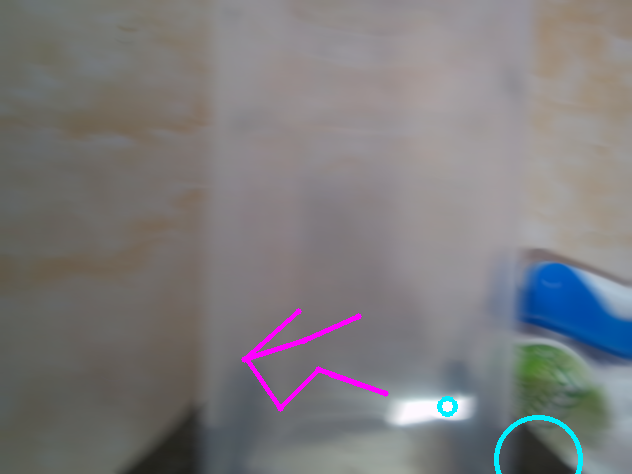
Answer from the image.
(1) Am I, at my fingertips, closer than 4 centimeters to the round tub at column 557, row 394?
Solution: nope
